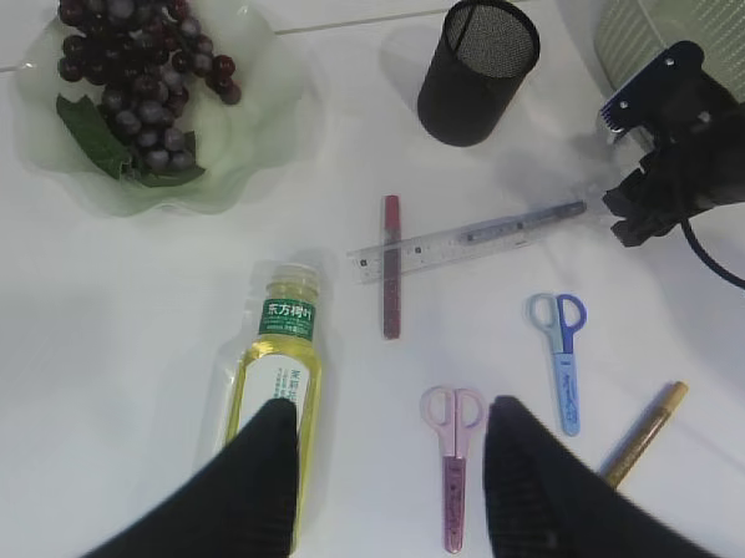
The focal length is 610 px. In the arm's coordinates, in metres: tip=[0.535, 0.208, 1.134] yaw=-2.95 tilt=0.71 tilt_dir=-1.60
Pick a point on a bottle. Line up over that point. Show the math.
Bottle: at (279, 366)
Going straight down, the gripper lands at: (294, 473)
Offset right in the picture ≈ -0.017 m
Offset up in the picture ≈ 0.069 m
Picture right, in the arm's axes = (cos(yaw), sin(yaw)) = (cos(-2.95), sin(-2.95)) = (-0.982, -0.190)
Picture up, in the arm's axes = (-sin(yaw), cos(yaw)) = (0.190, -0.982)
Move = offset right × picture right + offset up × picture up = -0.017 × (-0.982, -0.190) + 0.069 × (0.190, -0.982) = (0.030, -0.065) m
Goal = tip + move = (0.535, 0.208) + (0.030, -0.065) = (0.565, 0.143) m
Length of the move = √(0.030² + (-0.065)²) = 0.072 m
Already lined up (within 0.02 m)? 0.072 ≥ 0.02, so no
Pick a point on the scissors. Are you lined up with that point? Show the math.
Scissors: at (454, 432)
Going straight down, the gripper lands at: (294, 473)
Offset right in the picture ≈ 0.126 m
Offset up in the picture ≈ 0.032 m
Picture right, in the arm's axes = (cos(yaw), sin(yaw)) = (cos(-2.95), sin(-2.95)) = (-0.982, -0.190)
Picture up, in the arm's axes = (-sin(yaw), cos(yaw)) = (0.190, -0.982)
Move = offset right × picture right + offset up × picture up = 0.126 × (-0.982, -0.190) + 0.032 × (0.190, -0.982) = (-0.118, -0.055) m
Goal = tip + move = (0.535, 0.208) + (-0.118, -0.055) = (0.417, 0.153) m
Length of the move = √((-0.118)² + (-0.055)²) = 0.130 m
Lined up (within 0.02 m)? 0.130 ≥ 0.02, so no
